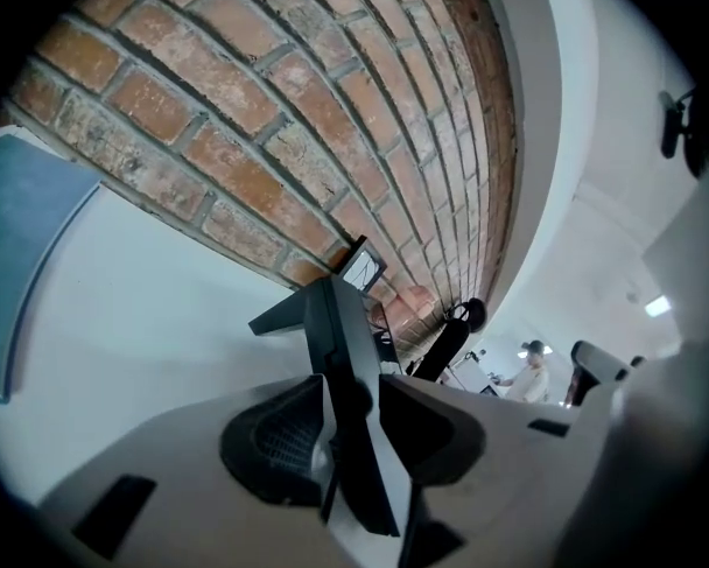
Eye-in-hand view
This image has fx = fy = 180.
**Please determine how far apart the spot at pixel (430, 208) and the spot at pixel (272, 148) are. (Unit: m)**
0.314 meters.

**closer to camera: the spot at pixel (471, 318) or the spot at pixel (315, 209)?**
The spot at pixel (315, 209).

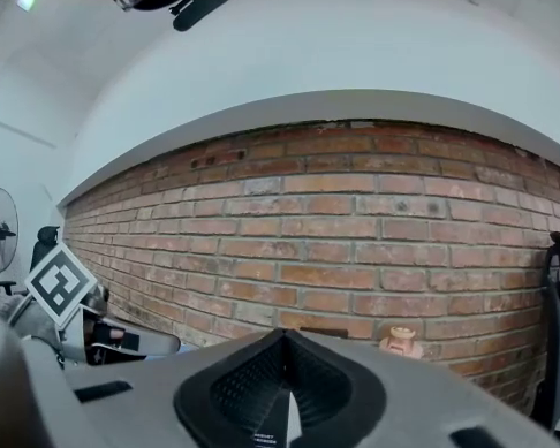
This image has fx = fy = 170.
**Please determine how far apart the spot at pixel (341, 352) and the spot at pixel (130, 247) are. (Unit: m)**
0.898 meters.

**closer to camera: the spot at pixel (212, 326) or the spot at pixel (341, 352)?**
The spot at pixel (341, 352).

